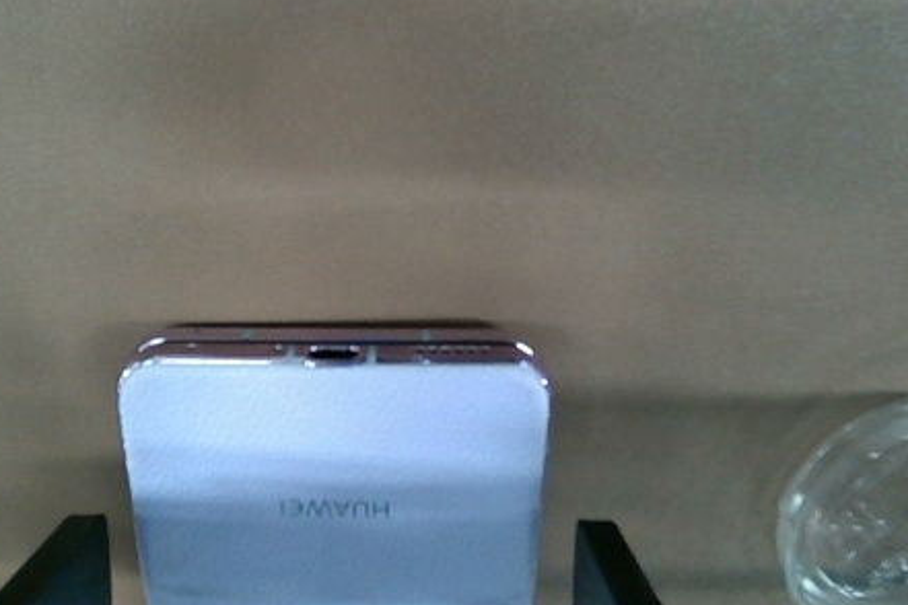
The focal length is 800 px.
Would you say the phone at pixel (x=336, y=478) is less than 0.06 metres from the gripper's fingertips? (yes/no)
yes

